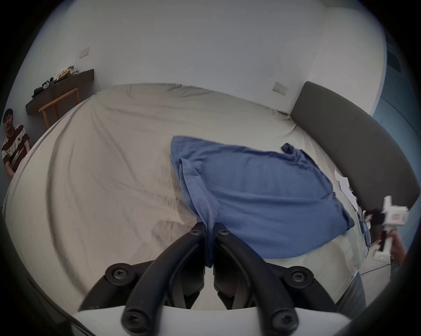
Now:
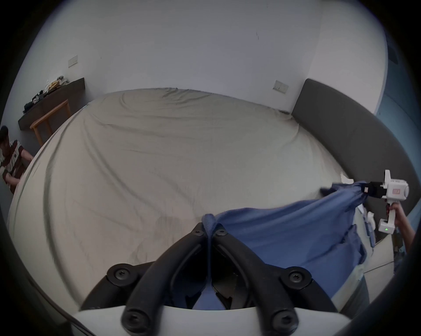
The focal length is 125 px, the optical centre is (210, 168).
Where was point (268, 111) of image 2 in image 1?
[266, 110]
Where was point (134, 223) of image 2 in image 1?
[130, 181]
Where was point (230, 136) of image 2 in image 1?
[225, 125]
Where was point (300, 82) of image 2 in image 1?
[300, 85]
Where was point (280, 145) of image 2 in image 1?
[273, 138]
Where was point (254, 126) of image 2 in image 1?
[249, 120]
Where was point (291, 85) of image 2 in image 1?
[291, 87]
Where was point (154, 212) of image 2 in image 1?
[149, 174]
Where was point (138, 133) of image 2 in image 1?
[142, 117]
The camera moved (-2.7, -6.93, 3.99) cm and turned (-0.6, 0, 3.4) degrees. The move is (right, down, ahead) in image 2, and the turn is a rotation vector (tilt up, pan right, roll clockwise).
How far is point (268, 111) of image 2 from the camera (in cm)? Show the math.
Same point in image 1: (266, 110)
Lens distortion: too large to triangulate
Depth ≈ 93.3 cm
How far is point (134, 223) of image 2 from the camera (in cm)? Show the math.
Same point in image 1: (130, 181)
Lens distortion: too large to triangulate
Depth ≈ 19.8 cm
